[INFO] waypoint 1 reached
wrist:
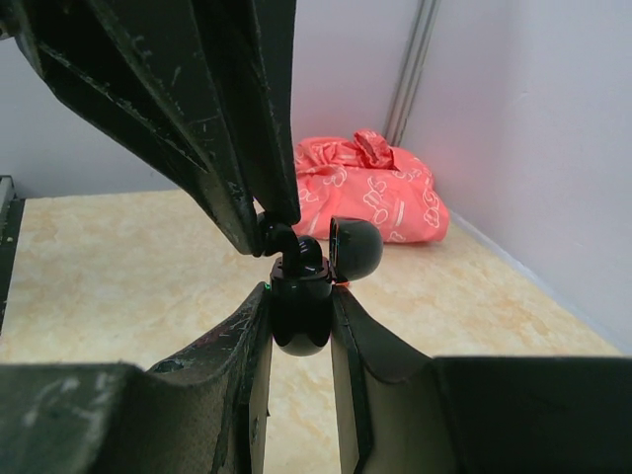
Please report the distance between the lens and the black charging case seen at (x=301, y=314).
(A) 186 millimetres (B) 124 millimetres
B
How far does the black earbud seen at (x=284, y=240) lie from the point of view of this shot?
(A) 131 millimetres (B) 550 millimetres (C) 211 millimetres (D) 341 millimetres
A
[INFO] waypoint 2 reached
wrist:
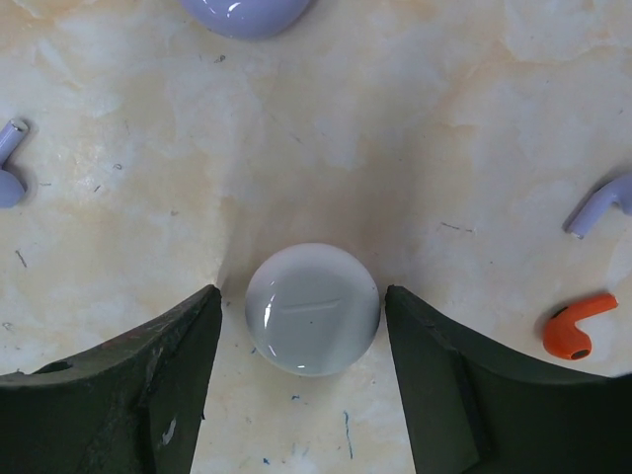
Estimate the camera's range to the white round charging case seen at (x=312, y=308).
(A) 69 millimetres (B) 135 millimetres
B
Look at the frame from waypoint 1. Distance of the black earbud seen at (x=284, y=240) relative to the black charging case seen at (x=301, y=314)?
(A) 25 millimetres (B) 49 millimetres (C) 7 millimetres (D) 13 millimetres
A
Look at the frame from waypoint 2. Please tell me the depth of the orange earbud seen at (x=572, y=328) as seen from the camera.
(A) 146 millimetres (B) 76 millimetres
A
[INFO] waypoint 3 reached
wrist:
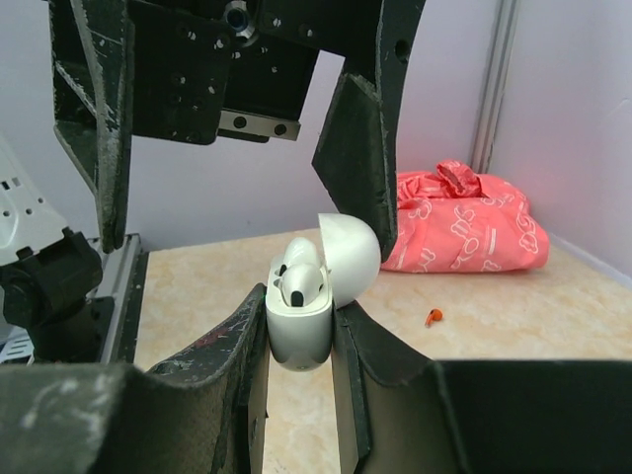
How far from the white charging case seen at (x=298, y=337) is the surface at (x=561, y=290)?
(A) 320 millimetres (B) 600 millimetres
B
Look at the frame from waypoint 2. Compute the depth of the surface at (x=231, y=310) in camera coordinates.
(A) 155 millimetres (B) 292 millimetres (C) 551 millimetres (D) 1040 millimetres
A
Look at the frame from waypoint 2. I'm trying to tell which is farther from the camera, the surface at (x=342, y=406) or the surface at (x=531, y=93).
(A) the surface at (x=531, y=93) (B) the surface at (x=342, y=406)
B
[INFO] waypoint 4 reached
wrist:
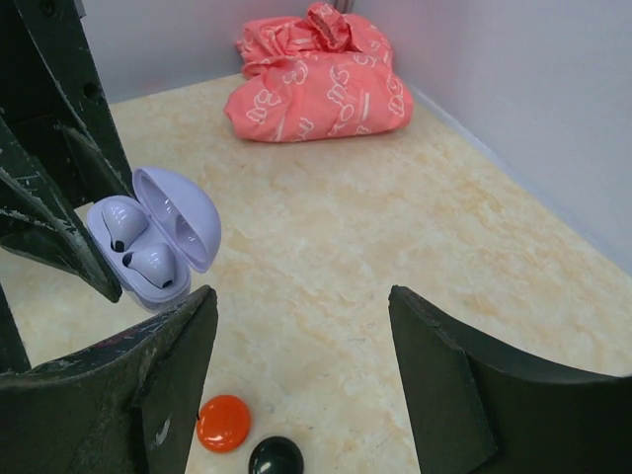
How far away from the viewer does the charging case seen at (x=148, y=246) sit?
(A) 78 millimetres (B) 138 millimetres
B
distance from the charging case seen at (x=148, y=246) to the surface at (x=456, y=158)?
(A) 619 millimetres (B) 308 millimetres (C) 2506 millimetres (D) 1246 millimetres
A
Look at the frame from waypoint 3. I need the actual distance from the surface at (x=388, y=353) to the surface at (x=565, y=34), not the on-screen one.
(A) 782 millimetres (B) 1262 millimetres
A
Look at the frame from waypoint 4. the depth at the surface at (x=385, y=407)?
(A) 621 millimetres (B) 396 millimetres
B
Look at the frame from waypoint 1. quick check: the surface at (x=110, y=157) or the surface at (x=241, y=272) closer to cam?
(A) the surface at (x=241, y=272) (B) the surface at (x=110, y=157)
A
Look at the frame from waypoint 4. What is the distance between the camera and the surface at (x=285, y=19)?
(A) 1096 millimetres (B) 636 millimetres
B
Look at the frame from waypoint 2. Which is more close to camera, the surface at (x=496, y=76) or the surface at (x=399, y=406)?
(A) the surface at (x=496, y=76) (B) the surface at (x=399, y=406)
A
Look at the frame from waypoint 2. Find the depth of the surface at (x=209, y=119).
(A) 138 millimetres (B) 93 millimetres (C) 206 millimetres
A
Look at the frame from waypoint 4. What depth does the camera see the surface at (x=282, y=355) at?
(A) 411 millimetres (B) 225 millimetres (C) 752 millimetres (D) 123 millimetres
A
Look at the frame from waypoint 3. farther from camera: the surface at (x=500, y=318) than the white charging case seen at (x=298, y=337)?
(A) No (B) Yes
B
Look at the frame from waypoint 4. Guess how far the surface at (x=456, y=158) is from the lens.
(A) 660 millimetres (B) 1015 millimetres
A
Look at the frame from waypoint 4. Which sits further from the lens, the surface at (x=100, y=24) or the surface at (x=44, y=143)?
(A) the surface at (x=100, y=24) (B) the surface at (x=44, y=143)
A
